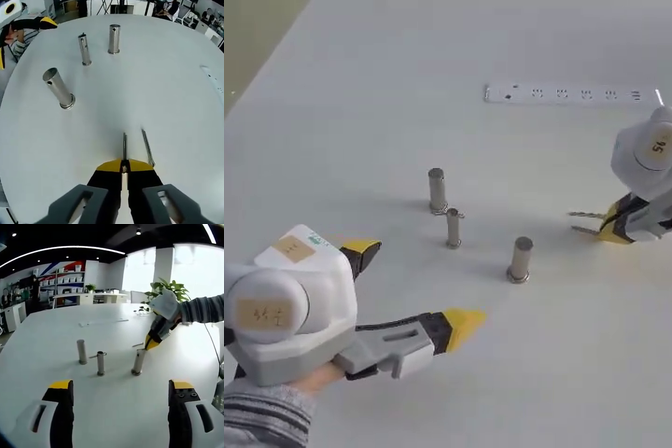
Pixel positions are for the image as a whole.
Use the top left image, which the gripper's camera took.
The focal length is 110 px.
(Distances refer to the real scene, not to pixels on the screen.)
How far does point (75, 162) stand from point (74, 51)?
0.234 meters

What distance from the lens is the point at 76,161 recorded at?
12.2cm

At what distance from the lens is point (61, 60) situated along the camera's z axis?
7.83 inches

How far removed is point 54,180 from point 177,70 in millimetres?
308

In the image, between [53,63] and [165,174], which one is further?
[53,63]

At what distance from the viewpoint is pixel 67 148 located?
0.420ft

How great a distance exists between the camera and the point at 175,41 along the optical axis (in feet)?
0.835

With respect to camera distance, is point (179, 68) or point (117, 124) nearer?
point (117, 124)

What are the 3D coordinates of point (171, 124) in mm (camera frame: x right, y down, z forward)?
(89, 19, 141)

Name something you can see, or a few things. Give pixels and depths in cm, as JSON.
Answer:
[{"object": "cotter pin", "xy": [124, 146], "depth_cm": 13.0}]

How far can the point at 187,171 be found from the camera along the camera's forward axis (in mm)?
109

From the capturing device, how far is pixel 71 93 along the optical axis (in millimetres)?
161

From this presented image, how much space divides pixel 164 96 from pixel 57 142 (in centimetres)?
18.2

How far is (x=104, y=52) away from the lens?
205mm

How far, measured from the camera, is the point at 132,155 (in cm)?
12.5

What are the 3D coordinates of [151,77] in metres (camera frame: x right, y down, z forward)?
(0.072, -0.065, 0.176)

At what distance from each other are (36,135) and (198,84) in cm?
33.8

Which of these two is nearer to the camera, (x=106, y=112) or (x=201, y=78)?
(x=106, y=112)
